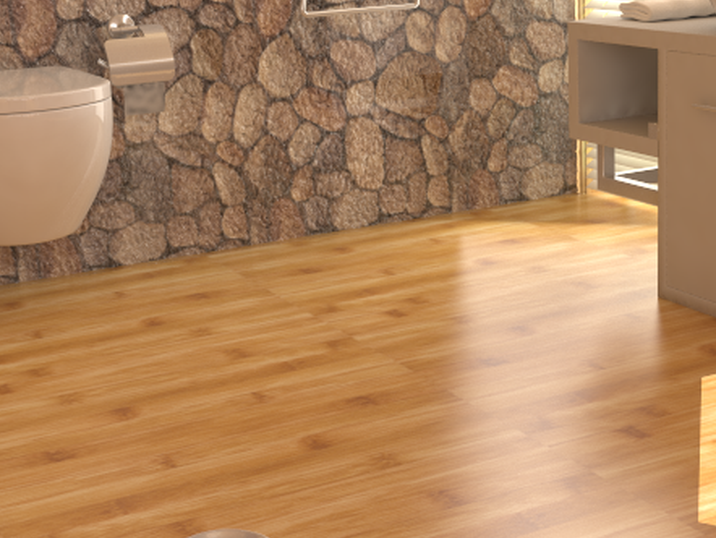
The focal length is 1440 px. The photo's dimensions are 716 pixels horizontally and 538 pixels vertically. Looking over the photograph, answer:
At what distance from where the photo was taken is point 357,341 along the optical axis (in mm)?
2887

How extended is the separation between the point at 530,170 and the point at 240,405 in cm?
171

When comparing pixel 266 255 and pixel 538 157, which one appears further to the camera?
pixel 538 157

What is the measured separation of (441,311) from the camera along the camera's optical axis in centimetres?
305

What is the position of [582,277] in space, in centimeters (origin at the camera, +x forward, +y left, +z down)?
(326, -51, 2)

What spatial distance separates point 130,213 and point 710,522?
1.92 meters

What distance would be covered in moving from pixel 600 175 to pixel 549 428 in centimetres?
103

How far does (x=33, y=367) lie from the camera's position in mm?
2833

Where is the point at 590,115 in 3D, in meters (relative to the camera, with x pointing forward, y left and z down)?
(3.25, -0.53, -0.35)

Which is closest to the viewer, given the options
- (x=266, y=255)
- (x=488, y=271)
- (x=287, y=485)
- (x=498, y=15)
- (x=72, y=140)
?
(x=287, y=485)

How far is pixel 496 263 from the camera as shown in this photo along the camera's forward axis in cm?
342

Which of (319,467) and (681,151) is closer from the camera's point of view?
(319,467)

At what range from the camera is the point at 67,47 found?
3.38 m

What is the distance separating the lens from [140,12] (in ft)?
11.3

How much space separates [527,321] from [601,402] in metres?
0.50

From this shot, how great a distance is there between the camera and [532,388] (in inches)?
101

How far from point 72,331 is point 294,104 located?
93cm

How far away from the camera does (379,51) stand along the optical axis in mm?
3740

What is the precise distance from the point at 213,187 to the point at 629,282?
42.5 inches

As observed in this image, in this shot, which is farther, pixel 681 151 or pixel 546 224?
pixel 546 224

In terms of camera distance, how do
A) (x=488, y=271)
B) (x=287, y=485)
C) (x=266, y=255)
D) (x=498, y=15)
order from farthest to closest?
(x=498, y=15)
(x=266, y=255)
(x=488, y=271)
(x=287, y=485)

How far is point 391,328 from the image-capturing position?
2.96 meters

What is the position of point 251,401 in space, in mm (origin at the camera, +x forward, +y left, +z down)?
(2576, 189, 236)
